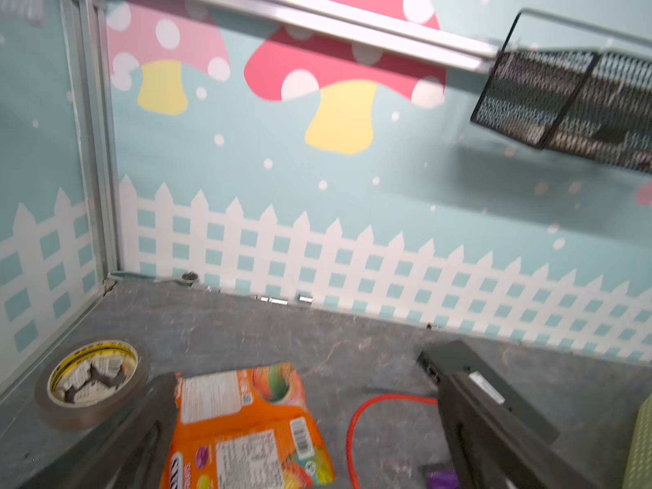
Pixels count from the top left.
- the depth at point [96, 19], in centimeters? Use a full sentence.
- Seen from the camera, point [96, 19] lies at a depth of 33.2cm.
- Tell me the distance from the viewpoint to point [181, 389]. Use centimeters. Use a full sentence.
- The range from the camera to point [181, 389] is 30.3cm.
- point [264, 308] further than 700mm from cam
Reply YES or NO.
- NO.
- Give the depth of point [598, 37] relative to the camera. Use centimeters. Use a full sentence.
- Point [598, 37] appears at a camera distance of 37.4cm.
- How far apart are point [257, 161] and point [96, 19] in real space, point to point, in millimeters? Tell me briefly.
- Straight-line distance, point [257, 161] to point [96, 19]: 267mm.
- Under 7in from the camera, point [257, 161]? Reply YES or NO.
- NO.
